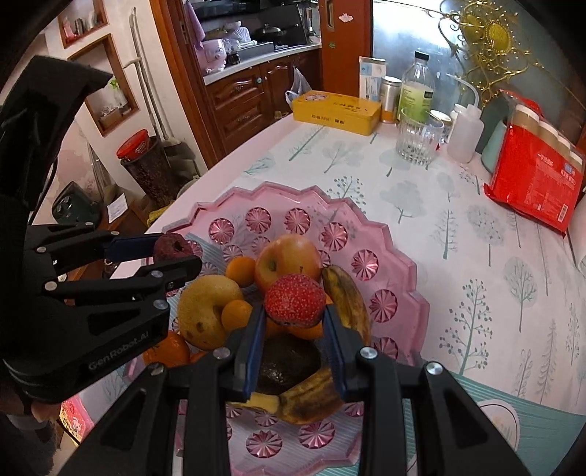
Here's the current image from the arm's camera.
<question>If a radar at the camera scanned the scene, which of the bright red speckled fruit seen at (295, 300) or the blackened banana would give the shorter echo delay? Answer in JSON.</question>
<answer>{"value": "the bright red speckled fruit"}</answer>
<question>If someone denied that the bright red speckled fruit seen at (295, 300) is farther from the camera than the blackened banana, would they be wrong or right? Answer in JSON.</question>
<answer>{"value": "right"}</answer>
